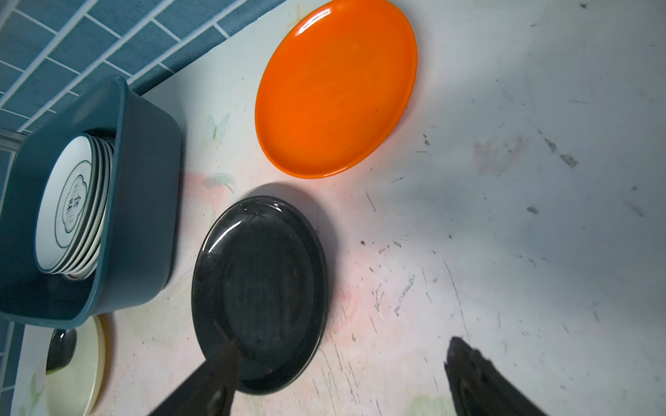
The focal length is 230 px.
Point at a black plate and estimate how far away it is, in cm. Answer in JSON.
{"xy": [260, 285], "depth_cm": 21.1}
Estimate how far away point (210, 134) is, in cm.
28.7
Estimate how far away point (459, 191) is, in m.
0.159
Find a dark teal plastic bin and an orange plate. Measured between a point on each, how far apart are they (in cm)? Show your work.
Dark teal plastic bin: at (128, 275), depth ≈ 22.5 cm
Orange plate: at (336, 85), depth ≈ 21.0 cm
Difference in the image plane ≈ 25.8 cm
Depth difference = 22.5 - 21.0 = 1.5 cm
Distance = sqrt(difference in the image plane^2 + depth difference^2) = sqrt(25.8^2 + 1.5^2) = 25.8 cm
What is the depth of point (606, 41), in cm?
13.8
